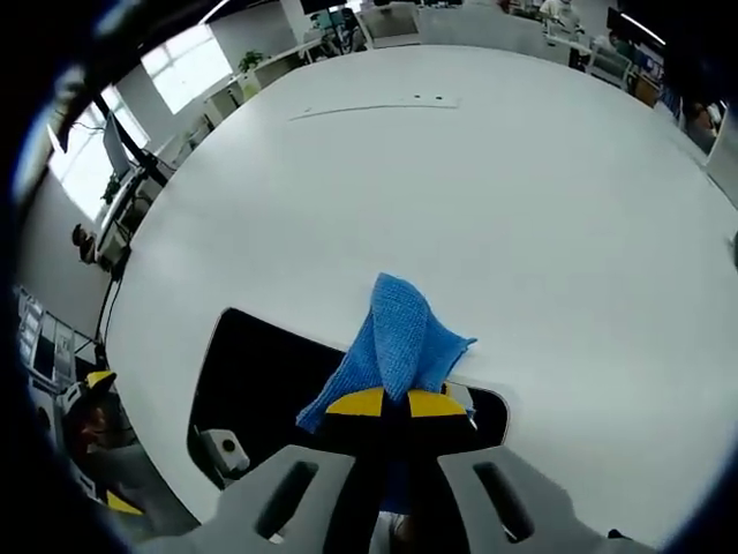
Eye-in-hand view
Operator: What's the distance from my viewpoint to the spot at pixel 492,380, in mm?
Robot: 124 mm
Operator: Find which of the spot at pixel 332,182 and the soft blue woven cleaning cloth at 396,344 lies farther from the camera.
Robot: the spot at pixel 332,182
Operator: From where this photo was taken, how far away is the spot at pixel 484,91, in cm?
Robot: 28.7 cm
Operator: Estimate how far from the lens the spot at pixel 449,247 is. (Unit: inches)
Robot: 6.6 in
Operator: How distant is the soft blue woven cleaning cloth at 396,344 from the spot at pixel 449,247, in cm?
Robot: 8.8 cm
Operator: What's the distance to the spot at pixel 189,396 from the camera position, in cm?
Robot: 15.7 cm
